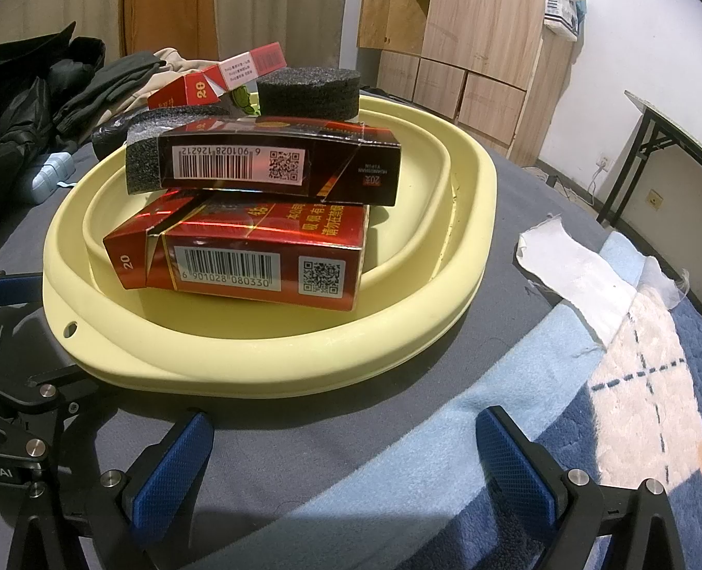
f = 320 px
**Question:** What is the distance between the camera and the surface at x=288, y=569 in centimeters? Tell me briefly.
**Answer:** Approximately 7.0 centimetres.

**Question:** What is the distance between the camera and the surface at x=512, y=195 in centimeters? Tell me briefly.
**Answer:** Approximately 22.8 centimetres.

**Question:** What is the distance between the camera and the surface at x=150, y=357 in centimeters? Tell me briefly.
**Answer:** Approximately 9.0 centimetres.

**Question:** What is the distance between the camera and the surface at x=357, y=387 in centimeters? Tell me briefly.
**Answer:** Approximately 12.4 centimetres.

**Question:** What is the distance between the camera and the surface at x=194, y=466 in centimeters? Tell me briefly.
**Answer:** Approximately 8.4 centimetres.

